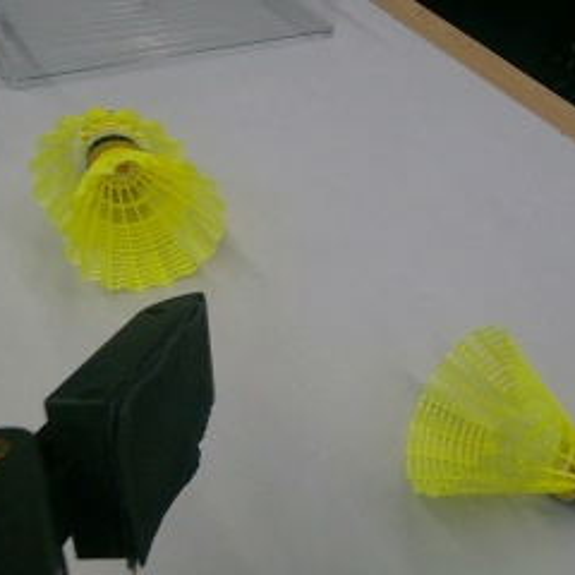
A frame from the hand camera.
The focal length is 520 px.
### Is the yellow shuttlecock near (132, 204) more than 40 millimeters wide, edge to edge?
yep

